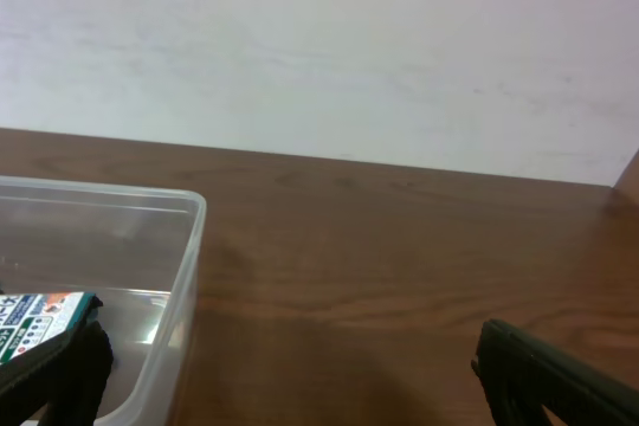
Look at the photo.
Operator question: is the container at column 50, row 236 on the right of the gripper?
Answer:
nope
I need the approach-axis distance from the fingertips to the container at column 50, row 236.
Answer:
0.197 m
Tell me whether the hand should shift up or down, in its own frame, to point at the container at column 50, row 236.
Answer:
down
